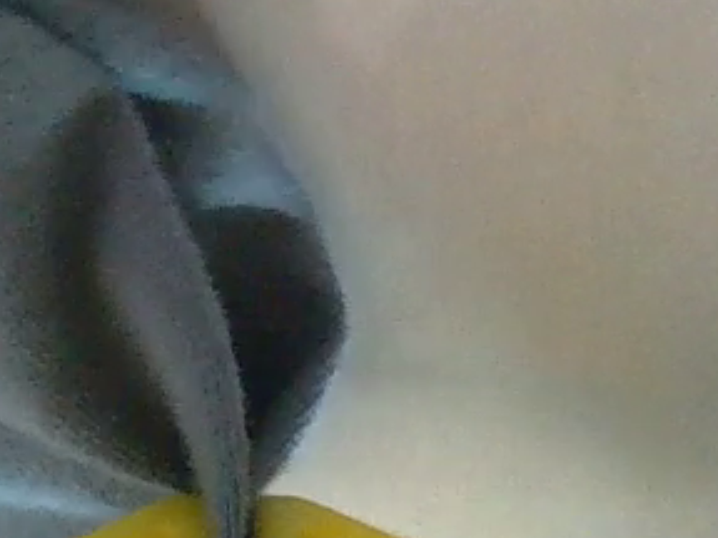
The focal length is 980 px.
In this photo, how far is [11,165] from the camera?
10.8 centimetres

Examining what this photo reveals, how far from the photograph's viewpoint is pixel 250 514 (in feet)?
0.283

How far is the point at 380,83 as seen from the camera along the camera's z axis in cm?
8.9

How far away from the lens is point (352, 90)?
0.090 metres

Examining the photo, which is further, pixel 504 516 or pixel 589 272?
pixel 504 516

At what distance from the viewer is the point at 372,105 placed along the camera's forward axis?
0.296 ft

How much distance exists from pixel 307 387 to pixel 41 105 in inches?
1.72

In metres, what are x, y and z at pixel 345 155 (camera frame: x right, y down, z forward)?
(-0.001, -0.011, 0.095)

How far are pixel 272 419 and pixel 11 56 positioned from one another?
2.00 inches

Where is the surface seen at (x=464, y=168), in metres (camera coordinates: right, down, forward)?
(0.009, -0.009, 0.090)

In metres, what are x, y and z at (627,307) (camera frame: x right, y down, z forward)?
(0.023, 0.003, 0.091)

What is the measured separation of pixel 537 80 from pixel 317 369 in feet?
0.138

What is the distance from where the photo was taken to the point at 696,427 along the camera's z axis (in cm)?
9.6

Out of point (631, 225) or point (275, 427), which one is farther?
point (275, 427)

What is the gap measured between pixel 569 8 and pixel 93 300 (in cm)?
6.5

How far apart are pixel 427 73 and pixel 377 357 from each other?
3.4cm

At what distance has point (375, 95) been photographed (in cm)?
8.9

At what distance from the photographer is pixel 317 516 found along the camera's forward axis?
86 mm

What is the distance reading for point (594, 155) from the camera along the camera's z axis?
85mm

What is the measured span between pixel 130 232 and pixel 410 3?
4.4cm
